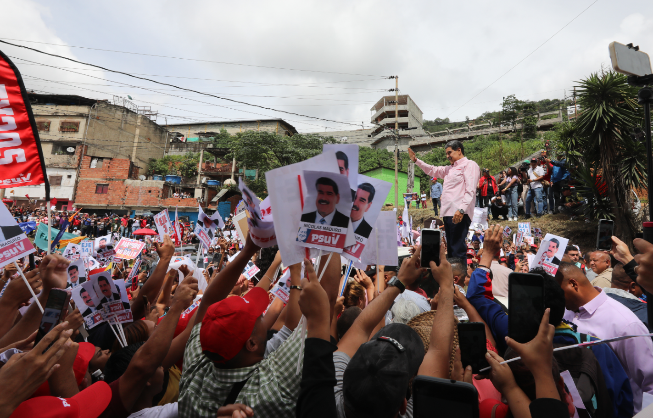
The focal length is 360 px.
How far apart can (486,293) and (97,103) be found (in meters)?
45.9

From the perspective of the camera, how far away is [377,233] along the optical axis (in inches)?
109

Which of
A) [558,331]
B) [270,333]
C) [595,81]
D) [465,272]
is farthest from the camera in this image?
[595,81]

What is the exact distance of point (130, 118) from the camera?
141ft

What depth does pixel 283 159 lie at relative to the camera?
1455 inches

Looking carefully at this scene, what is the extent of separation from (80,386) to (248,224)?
1.30 meters

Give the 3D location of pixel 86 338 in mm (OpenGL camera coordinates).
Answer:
(-1706, -923, -2551)

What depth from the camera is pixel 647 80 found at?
2.80 m

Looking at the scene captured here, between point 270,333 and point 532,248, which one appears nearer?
point 270,333

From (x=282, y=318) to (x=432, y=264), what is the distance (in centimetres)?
113

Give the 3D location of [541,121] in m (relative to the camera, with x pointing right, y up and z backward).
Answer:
(22.73, 9.21, -37.91)

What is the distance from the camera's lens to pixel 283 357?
162cm

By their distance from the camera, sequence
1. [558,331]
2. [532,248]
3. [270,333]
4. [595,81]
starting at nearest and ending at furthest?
[558,331] < [270,333] < [532,248] < [595,81]

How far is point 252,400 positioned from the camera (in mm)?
1557

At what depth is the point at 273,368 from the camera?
1.62 m

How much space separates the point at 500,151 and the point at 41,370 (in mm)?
29298

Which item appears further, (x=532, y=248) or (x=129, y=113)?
(x=129, y=113)

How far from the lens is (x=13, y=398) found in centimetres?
128

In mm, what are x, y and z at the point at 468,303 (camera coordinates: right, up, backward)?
(934, -619, -2363)

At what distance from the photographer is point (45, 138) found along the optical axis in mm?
37281

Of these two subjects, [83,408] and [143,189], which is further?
[143,189]

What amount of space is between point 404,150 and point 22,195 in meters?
44.7

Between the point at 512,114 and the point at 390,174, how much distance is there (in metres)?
14.2
